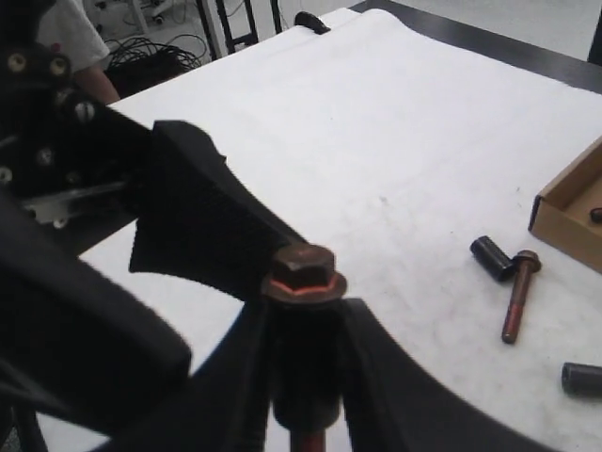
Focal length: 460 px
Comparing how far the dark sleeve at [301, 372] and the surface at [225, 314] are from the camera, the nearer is the dark sleeve at [301, 372].
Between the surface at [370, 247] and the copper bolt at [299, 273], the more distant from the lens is the surface at [370, 247].
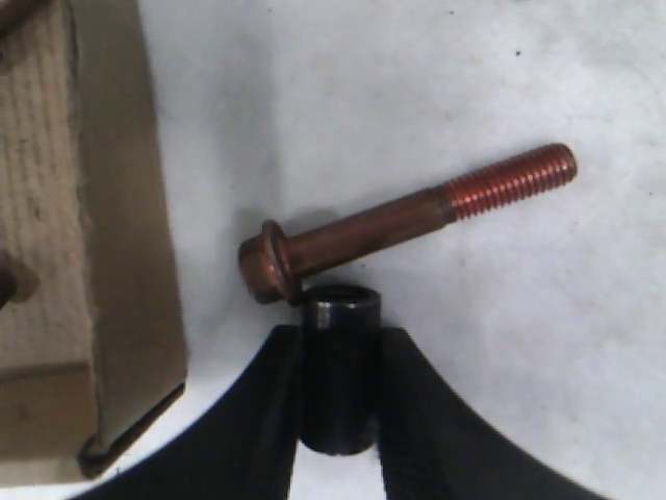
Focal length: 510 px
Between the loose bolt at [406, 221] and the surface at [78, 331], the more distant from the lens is the surface at [78, 331].
